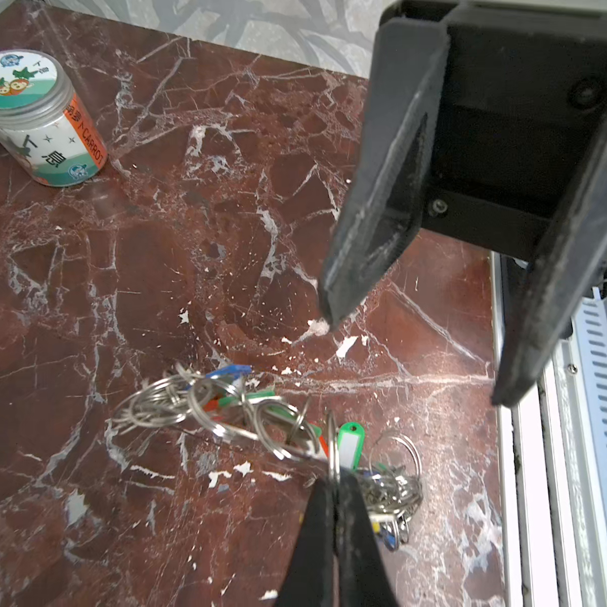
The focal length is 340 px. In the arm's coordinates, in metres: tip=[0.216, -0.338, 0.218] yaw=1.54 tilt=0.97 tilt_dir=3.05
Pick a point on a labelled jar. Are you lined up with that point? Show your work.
Labelled jar: at (17, 87)
Where the gripper would land if lowered vertically: (311, 502)
Error right in the picture ~ -0.280 m
Error up in the picture ~ 0.310 m
Picture right, in the arm's axes = (cos(yaw), sin(yaw)) = (cos(1.54), sin(1.54)) = (0.031, 1.000)
Picture up, in the arm's axes = (-sin(yaw), cos(yaw)) = (-1.000, 0.031)
Move = error right * picture right + error up * picture up = -0.280 * (0.031, 1.000) + 0.310 * (-1.000, 0.031) = (-0.319, -0.270) m
New position = tip + move = (0.216, -0.338) + (-0.319, -0.270) = (-0.103, -0.608) m
Distance to move = sqrt((-0.319)**2 + (-0.270)**2) = 0.418 m
Lined up (within 0.02 m)? 0.418 >= 0.02, so no
